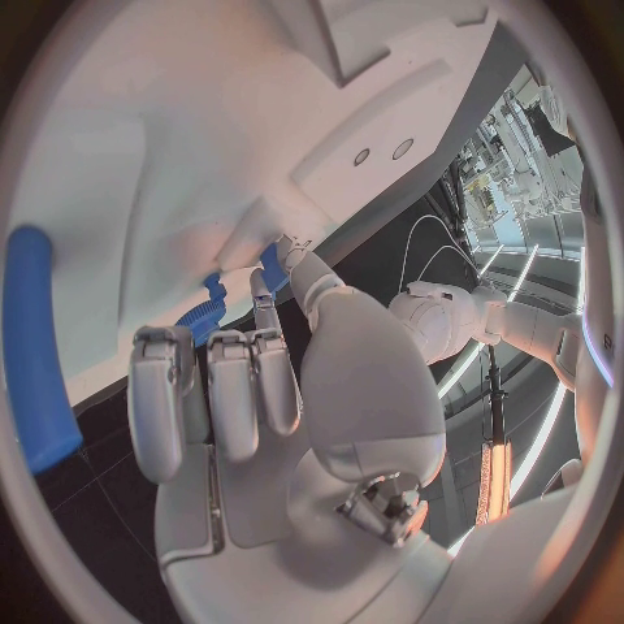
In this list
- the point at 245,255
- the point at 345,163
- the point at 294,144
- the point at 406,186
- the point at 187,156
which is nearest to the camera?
the point at 187,156

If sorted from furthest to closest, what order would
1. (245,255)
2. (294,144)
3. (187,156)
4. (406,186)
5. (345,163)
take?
(406,186) → (245,255) → (345,163) → (294,144) → (187,156)

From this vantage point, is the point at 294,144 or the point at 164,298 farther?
the point at 164,298

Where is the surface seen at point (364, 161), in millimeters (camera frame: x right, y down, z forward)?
(41, -83, 100)

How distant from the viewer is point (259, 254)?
132 millimetres

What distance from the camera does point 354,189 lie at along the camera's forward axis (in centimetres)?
13.1

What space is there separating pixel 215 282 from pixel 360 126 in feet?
0.419

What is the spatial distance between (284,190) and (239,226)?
0.103 feet

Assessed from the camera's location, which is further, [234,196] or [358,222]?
[358,222]

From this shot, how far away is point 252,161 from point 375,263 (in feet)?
2.444

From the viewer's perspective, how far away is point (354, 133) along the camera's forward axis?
71mm

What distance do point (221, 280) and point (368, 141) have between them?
0.140 metres

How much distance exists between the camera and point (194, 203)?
0.198 ft

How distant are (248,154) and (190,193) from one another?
27 mm

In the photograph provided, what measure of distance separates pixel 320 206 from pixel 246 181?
0.219ft

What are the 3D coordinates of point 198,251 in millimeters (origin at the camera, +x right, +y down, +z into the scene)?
(-63, -29, 89)

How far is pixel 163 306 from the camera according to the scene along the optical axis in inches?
4.08

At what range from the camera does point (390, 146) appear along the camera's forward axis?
95 millimetres

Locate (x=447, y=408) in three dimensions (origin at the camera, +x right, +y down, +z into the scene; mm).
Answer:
(2507, 1365, 2306)

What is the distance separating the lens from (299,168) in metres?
0.084

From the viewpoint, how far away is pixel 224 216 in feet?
0.267

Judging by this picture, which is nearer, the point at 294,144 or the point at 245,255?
the point at 294,144

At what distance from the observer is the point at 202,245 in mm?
87
